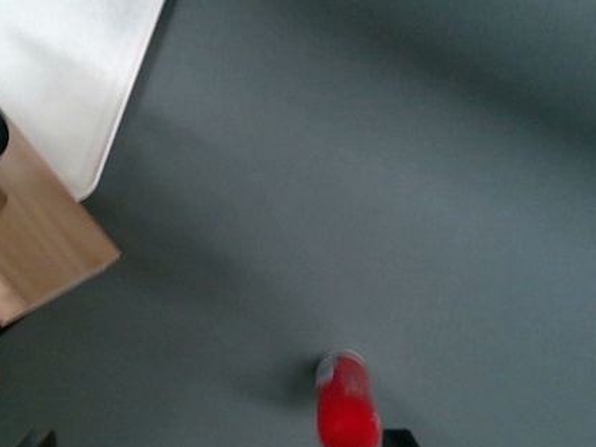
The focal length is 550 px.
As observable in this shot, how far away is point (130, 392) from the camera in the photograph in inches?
22.49

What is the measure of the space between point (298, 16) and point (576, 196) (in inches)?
12.04

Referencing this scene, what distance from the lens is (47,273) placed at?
0.917 feet

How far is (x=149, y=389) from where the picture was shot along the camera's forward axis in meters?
0.57

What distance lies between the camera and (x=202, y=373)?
566 mm

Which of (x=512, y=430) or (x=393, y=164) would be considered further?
(x=512, y=430)

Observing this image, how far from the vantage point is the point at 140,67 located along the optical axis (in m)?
0.52

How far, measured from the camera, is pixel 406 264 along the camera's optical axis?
54.5cm

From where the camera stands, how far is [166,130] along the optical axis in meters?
0.53

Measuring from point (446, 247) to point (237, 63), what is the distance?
264mm

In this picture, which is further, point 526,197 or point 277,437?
point 277,437

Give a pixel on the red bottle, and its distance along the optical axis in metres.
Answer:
(346, 426), 0.431 metres

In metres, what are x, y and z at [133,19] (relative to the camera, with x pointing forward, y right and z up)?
(0.509, -0.153, 0.190)

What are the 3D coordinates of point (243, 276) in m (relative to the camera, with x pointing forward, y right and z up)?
(0.549, -0.055, -0.053)

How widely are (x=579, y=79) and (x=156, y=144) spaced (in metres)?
0.39

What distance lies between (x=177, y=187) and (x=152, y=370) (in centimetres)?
19.7

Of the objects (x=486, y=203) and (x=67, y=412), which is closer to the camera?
(x=486, y=203)

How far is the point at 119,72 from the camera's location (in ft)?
1.70
